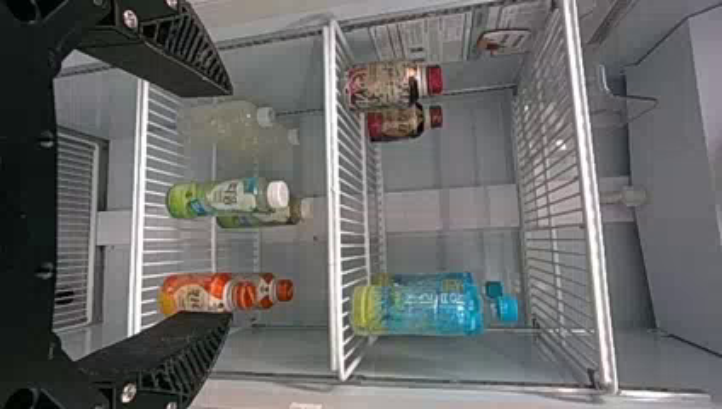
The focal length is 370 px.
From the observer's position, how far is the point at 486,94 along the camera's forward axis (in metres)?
0.746

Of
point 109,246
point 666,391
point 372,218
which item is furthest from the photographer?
point 109,246

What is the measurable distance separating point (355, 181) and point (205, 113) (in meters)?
0.258

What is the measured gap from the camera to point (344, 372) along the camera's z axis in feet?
1.455

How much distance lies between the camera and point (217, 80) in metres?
0.153

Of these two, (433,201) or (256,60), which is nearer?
(256,60)

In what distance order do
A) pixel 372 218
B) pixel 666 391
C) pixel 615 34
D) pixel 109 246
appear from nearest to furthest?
pixel 666 391 → pixel 615 34 → pixel 372 218 → pixel 109 246

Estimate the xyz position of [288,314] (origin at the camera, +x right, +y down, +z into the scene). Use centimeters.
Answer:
(-16.9, 24.2, 80.1)

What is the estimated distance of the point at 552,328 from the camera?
0.626 m

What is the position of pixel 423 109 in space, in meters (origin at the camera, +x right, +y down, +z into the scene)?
(0.095, -0.156, 0.623)

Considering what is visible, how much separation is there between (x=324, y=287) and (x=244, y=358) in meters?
0.251

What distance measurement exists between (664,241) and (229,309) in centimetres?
68.6

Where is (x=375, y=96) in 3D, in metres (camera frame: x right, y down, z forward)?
(0.011, -0.139, 0.484)

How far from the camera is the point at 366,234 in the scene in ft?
1.952

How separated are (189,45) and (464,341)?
60.9 cm

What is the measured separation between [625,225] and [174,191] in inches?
30.56

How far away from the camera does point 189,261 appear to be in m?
0.632

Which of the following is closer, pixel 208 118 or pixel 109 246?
pixel 208 118

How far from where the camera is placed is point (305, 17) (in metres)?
0.482

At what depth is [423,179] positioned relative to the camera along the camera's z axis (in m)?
0.775

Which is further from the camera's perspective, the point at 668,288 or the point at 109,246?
the point at 109,246

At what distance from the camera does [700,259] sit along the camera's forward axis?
516mm

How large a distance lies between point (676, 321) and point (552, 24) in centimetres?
49.8
